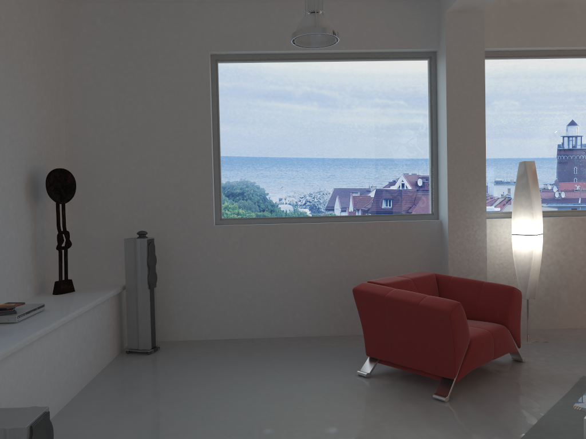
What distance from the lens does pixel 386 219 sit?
17.9ft

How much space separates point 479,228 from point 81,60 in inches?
174

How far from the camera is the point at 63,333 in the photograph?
12.0 feet

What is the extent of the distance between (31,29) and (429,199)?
421 centimetres

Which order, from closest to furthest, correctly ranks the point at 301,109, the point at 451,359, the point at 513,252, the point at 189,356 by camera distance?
the point at 451,359, the point at 189,356, the point at 513,252, the point at 301,109

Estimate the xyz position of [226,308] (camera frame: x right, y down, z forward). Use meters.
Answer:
(-0.69, 0.93, 5.33)

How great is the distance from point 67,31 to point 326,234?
338cm

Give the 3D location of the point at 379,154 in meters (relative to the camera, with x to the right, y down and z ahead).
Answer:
(0.93, -0.70, 5.46)

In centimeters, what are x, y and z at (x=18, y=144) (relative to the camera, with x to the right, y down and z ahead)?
(-231, -63, 426)

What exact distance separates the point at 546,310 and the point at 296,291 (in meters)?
2.70

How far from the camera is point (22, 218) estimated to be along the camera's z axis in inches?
169

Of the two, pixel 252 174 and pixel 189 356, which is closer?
pixel 189 356

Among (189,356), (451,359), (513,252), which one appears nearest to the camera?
(451,359)

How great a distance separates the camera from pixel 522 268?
5036mm

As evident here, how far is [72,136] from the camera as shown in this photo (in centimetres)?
522

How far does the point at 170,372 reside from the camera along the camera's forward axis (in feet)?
14.2

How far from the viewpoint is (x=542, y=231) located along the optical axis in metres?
5.07

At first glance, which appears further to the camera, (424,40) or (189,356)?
(424,40)

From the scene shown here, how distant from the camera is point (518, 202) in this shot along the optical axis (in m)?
5.02

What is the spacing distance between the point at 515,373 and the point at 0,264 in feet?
13.7

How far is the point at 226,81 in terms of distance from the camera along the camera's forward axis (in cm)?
538

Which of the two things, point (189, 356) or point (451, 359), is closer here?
point (451, 359)

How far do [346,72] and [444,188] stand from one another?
162cm
